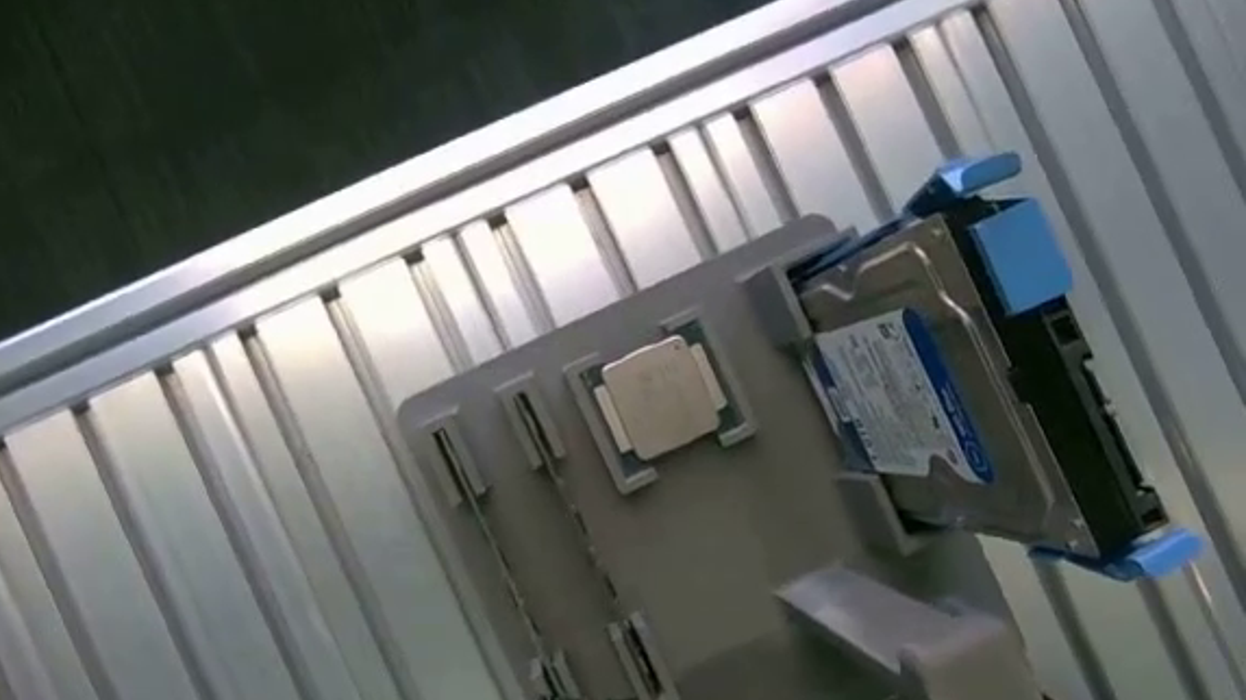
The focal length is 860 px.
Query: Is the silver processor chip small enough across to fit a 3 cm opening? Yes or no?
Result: No.
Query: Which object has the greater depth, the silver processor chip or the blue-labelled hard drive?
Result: The silver processor chip.
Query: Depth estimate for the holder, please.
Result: ~36.5 cm.
